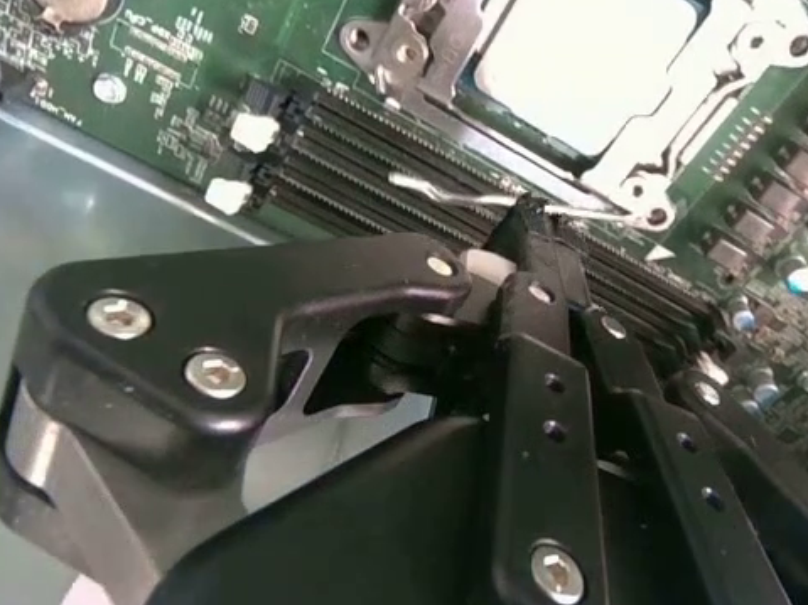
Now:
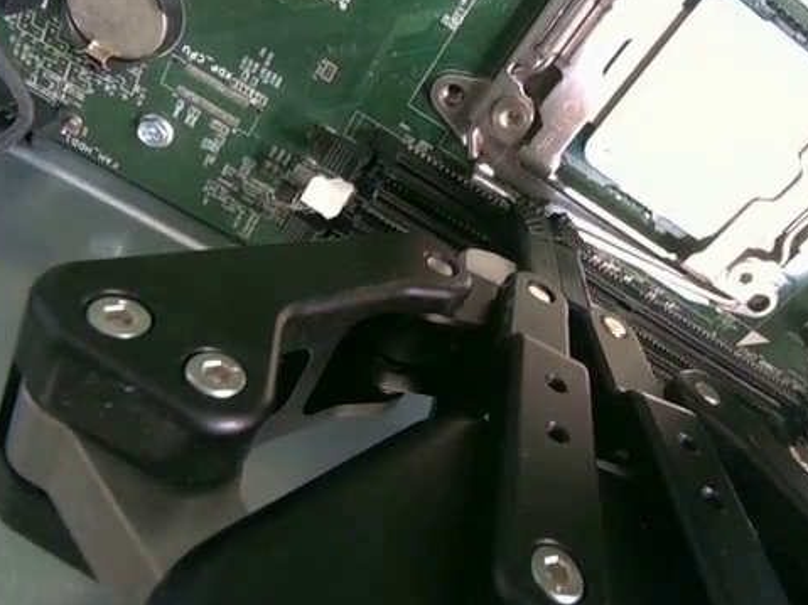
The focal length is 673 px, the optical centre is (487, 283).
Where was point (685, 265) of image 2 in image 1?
[582, 183]
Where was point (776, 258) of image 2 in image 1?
[664, 172]
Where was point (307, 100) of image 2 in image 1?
[236, 52]
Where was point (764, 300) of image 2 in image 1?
[662, 214]
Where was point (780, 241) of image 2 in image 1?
[665, 156]
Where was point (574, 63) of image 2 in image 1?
[454, 0]
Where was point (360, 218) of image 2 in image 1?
[287, 154]
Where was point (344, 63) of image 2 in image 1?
[264, 16]
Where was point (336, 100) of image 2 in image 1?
[261, 50]
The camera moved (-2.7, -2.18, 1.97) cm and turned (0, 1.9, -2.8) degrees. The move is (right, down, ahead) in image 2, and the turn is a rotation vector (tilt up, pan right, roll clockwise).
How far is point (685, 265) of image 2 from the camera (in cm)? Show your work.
In image 1: (582, 183)
Lens distortion: small
With the camera's turn undone = (582, 183) rotated by (0, -1.9, 2.8) degrees = (564, 188)
Parallax in x = 564 − 685 = -121 px
Pixels from centre = 564 − 487 = 77 px
Depth = (focal length × move right − pixels from centre × move ahead) / parallax = (673 × (-2.7) − 77 × 1.97) / (-121) = (-1817.1 − 151.69) / (-121) = -1968.79 / (-121) = 16.3 cm
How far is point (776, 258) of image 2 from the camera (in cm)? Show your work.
In image 1: (664, 172)
Lens distortion: small
With the camera's turn undone = (664, 172) rotated by (0, -1.9, 2.8) degrees = (645, 181)
Parallax in x = 645 − 776 = -131 px
Pixels from centre = 645 − 487 = 158 px
Depth = (focal length × move right − pixels from centre × move ahead) / parallax = (673 × (-2.7) − 158 × 1.97) / (-131) = (-1817.1 − 311.26) / (-131) = -2128.36 / (-131) = 16.2 cm
